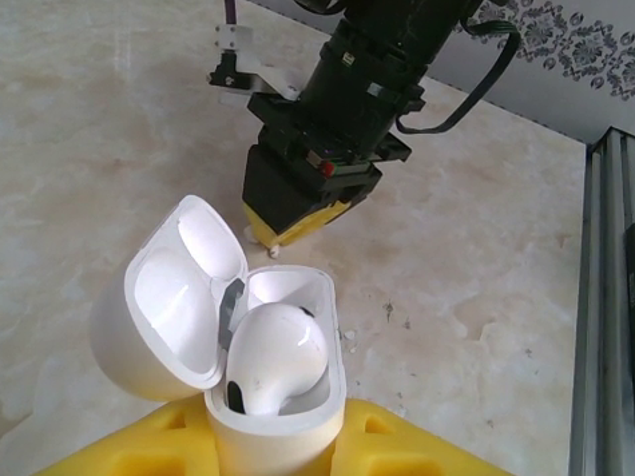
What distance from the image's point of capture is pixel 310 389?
0.258ft

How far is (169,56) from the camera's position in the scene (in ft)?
1.739

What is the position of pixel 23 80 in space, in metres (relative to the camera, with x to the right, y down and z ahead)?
(-0.256, -0.137, 0.436)

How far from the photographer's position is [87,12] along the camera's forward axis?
55.5cm

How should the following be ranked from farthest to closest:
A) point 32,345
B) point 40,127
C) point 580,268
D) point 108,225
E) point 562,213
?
point 562,213 → point 580,268 → point 40,127 → point 108,225 → point 32,345

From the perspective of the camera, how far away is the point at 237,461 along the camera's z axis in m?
0.073

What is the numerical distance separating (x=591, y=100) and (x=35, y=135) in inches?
24.80

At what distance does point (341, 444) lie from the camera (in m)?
0.073

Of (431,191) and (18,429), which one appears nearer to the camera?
(18,429)

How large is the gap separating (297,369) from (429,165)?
0.456 m

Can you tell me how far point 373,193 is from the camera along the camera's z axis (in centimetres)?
45.4

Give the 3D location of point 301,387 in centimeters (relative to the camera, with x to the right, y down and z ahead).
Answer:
(-0.2, 2.2, 7.8)

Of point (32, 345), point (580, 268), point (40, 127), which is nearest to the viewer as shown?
point (32, 345)

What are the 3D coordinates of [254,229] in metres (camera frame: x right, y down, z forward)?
(-0.041, -0.006, 0.343)

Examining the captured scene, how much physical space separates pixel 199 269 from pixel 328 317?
0.024 metres

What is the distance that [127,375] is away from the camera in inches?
2.97

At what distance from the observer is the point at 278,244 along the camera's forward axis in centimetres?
35.8

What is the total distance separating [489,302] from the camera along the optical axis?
39.6 centimetres

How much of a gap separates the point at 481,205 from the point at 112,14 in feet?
1.450

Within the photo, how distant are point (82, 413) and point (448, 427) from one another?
8.00 inches

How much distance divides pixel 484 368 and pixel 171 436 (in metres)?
0.311

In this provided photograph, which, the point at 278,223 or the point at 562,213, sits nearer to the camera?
the point at 278,223

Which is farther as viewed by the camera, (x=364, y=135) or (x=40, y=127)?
(x=40, y=127)
